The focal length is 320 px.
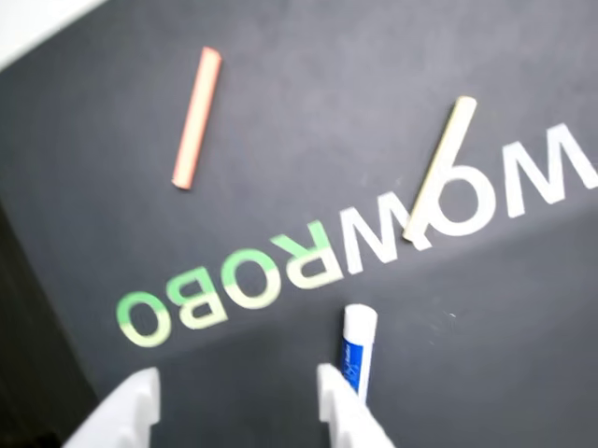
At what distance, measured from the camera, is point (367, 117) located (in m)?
0.186

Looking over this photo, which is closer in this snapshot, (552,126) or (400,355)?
(552,126)

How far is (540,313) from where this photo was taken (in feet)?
0.634

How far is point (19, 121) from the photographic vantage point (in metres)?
0.213

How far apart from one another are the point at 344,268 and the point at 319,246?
2.1 cm

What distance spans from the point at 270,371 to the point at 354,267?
0.094 meters

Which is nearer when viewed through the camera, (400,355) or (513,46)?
(513,46)

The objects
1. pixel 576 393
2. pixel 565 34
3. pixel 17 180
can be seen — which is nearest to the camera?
pixel 565 34

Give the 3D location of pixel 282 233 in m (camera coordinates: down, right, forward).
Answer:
(0.003, -0.009, 0.205)

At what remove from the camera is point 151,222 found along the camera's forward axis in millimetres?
214

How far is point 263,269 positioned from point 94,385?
0.162 meters

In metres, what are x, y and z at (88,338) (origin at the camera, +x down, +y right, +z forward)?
(0.080, -0.152, 0.236)

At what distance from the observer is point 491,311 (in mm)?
197

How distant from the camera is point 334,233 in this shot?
0.657 feet

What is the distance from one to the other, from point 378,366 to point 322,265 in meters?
0.077

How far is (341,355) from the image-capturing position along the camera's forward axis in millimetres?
207

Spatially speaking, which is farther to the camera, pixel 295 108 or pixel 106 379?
pixel 106 379

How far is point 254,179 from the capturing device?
201 millimetres

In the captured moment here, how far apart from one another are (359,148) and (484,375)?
0.533ft

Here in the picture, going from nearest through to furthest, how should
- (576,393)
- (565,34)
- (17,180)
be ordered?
(565,34) < (576,393) < (17,180)

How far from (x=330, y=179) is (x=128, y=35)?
5.88 inches

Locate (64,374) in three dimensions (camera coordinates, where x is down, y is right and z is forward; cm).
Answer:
(11.1, -17.6, 24.5)

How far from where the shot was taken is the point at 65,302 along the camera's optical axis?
0.233 meters
